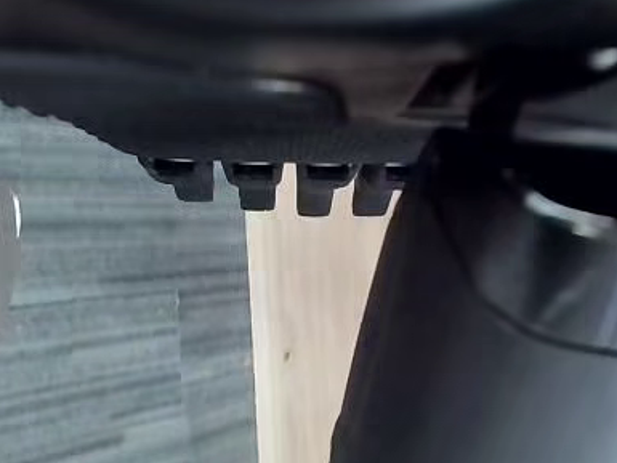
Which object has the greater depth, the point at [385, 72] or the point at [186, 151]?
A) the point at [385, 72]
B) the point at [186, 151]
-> B) the point at [186, 151]
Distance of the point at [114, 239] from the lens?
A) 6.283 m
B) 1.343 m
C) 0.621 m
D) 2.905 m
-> C) 0.621 m
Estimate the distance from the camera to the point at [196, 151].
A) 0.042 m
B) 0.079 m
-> B) 0.079 m
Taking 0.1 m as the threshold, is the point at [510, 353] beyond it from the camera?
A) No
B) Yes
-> A) No
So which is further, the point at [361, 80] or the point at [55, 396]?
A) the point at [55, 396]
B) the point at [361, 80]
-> A) the point at [55, 396]
